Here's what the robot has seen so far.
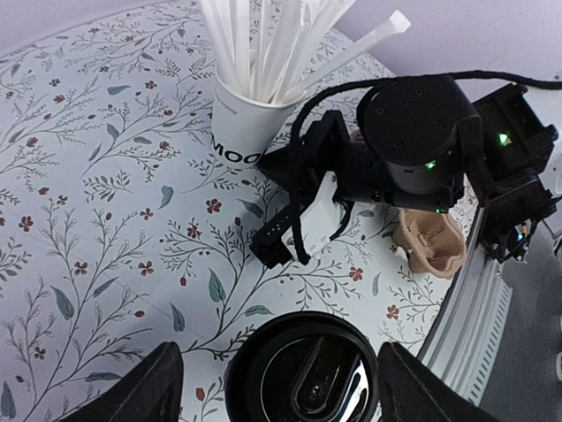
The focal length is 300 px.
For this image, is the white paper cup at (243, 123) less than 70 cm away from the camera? Yep.
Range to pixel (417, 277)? ~34.7 cm.
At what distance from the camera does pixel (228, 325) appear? ~25.0 cm.
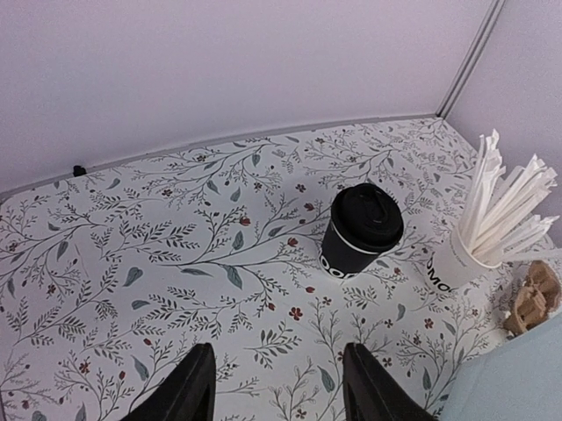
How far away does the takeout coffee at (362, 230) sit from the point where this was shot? ~30.3 cm.
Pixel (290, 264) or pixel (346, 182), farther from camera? Pixel (346, 182).
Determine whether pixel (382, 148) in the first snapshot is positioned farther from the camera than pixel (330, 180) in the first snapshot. Nope.
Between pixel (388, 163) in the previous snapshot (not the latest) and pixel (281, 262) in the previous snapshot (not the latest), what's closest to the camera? Pixel (388, 163) in the previous snapshot (not the latest).
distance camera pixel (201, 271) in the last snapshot ~36.4 cm.
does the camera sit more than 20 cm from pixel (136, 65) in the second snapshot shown Yep.
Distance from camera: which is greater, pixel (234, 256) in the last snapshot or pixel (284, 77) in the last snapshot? Pixel (284, 77) in the last snapshot.
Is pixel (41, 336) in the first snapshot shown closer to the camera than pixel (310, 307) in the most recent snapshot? Yep.
